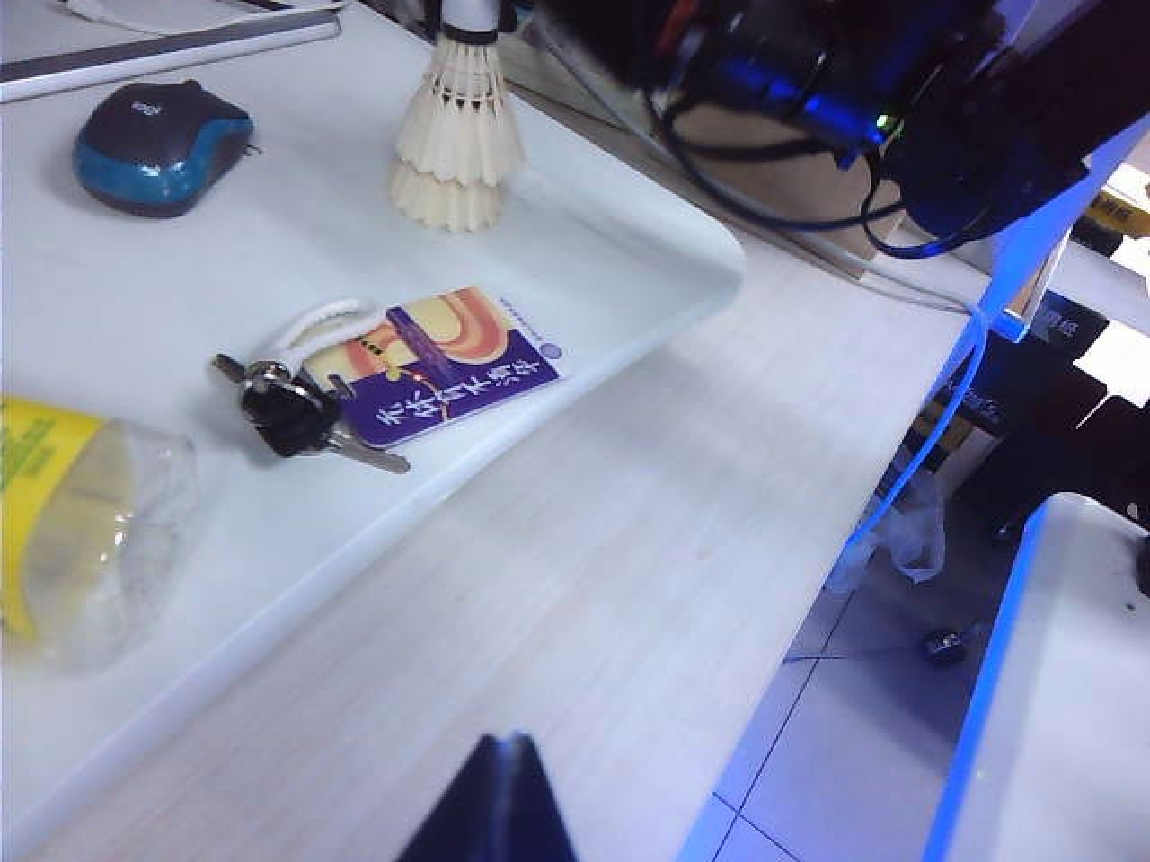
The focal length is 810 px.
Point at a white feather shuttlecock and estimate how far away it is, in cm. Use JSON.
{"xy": [457, 142], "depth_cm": 39.9}
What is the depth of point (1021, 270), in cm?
66.4
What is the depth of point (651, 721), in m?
0.34
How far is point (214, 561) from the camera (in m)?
0.27
